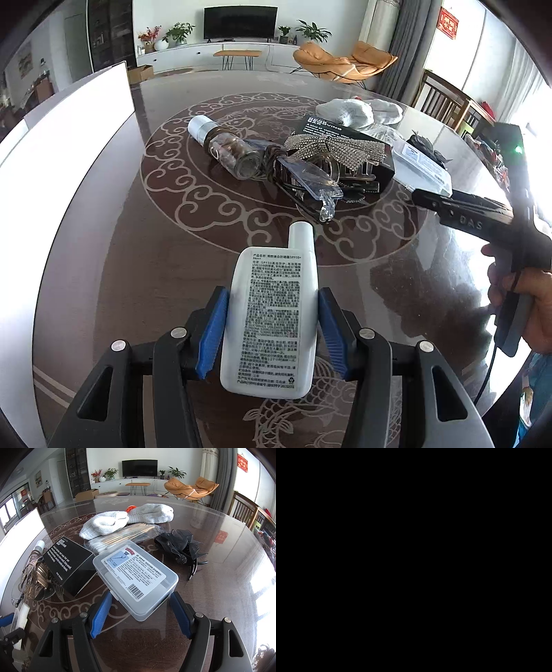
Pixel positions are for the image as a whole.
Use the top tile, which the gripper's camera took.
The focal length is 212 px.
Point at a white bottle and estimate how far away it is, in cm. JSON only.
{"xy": [272, 318], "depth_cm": 9.9}
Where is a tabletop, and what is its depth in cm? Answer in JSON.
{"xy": [172, 241], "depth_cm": 15.0}
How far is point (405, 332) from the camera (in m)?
0.127
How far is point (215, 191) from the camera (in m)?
0.181
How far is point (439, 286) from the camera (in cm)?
15.0
